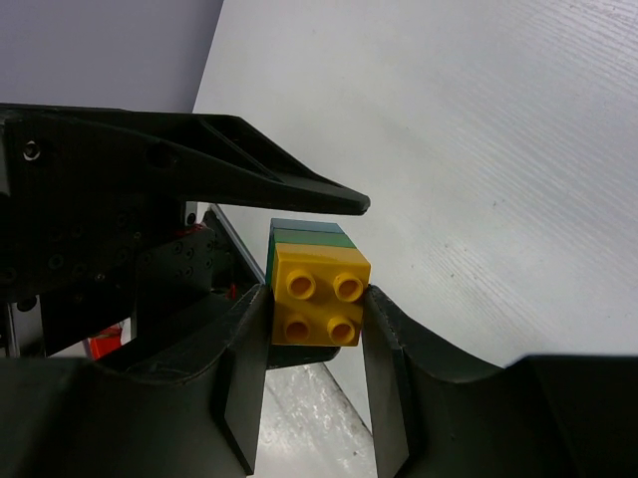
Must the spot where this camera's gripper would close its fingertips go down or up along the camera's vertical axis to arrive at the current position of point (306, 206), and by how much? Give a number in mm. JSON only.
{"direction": "up", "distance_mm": 32}

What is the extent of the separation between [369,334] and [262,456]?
537mm

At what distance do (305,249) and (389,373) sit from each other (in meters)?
0.065

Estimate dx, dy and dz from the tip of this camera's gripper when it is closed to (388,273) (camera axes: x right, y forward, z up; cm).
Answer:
(7.0, 23.0, -1.4)

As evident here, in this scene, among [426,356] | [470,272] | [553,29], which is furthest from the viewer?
[470,272]

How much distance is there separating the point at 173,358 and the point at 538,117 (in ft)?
0.956

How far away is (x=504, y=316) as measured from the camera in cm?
30.0

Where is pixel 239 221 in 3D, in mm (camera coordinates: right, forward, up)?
(-110, 571, 23)

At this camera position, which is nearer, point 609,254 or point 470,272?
point 609,254

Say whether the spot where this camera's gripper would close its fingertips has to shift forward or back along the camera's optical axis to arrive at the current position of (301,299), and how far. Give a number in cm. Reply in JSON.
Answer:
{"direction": "back", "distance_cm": 1.8}

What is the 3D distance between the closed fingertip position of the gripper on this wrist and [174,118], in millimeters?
87

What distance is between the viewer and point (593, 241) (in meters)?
0.254

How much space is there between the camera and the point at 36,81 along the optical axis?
0.554 meters

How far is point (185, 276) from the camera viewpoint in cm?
19.1

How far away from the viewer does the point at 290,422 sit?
19.95 inches

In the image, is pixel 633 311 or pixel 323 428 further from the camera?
pixel 323 428

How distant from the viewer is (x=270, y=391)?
1.758ft

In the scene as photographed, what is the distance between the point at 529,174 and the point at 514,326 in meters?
0.113

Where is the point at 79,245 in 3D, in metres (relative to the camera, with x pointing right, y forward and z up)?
(-0.083, 0.137, -0.003)

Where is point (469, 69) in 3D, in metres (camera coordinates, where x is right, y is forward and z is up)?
(0.122, 0.310, 0.134)

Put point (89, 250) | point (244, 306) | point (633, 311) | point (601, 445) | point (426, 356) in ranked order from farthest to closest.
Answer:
point (633, 311)
point (89, 250)
point (244, 306)
point (426, 356)
point (601, 445)

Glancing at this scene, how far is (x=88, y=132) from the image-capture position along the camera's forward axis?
0.371 ft

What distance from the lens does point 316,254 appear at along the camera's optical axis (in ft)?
0.445

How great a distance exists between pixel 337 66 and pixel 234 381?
396 mm

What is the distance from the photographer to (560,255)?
0.883 ft

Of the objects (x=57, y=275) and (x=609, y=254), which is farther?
(x=609, y=254)

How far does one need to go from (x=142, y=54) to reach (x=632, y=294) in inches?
26.47
